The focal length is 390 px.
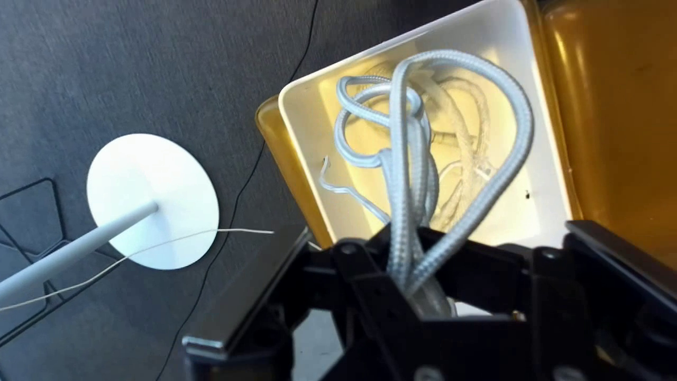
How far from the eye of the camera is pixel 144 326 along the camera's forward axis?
5.772 feet

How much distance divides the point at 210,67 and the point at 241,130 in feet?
0.785

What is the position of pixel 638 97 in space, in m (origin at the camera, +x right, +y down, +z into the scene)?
(0.428, -0.133, 0.552)

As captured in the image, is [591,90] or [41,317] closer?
[591,90]

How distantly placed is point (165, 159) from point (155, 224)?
0.935ft

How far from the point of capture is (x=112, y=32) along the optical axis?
138.0 centimetres

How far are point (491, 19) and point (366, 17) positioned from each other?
0.785 meters

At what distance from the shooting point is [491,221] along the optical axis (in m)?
0.643

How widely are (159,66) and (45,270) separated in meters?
0.753

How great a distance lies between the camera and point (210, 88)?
1.380 metres

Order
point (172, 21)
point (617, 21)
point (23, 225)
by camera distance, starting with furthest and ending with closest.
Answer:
1. point (23, 225)
2. point (172, 21)
3. point (617, 21)

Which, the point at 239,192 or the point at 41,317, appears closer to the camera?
the point at 239,192

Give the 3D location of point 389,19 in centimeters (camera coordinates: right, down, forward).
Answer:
(15.6, -52.0, 117.7)

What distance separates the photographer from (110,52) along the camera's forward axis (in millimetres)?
1407

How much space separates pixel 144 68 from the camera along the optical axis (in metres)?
1.404

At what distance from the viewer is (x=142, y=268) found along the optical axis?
1.667 metres

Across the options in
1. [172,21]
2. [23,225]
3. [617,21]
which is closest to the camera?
[617,21]

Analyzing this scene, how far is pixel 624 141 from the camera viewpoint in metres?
0.574

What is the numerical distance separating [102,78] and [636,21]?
1.592 m

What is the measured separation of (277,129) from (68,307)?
1.763 meters

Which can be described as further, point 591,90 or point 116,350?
point 116,350

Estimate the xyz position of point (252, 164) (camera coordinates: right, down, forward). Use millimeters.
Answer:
(-317, -100, 1443)

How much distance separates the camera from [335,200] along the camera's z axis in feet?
1.865
